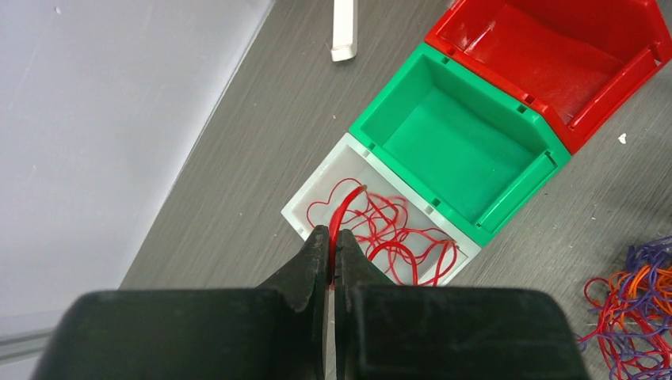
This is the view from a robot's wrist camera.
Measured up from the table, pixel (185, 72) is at 7 cm.
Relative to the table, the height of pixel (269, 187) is 0 cm.
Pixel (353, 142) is 8 cm above the table.
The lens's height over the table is 41 cm.
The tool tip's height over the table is 27 cm.
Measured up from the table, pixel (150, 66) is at 11 cm.
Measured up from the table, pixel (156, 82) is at 10 cm.
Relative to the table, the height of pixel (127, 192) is 6 cm.
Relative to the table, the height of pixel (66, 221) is 12 cm.
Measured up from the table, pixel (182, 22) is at 10 cm.
